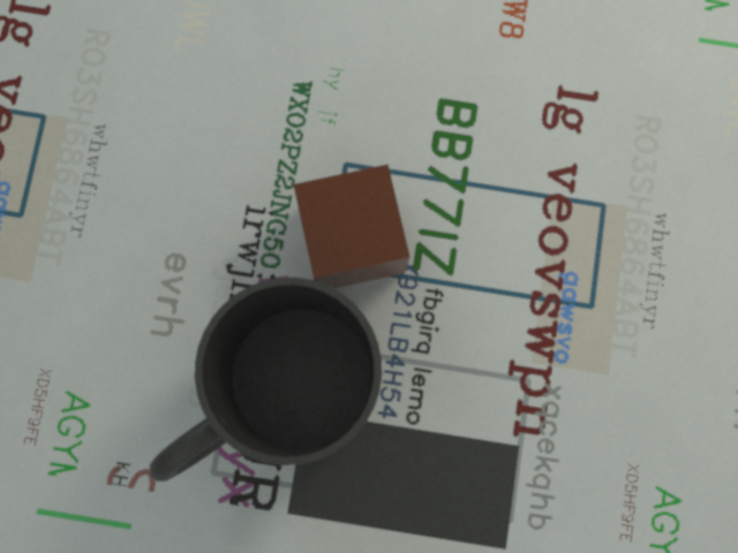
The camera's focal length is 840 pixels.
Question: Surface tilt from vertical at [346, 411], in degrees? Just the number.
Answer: 90

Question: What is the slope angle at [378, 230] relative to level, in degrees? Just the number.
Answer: 0

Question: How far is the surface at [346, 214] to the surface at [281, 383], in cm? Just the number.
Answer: 9

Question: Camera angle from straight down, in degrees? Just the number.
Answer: 9

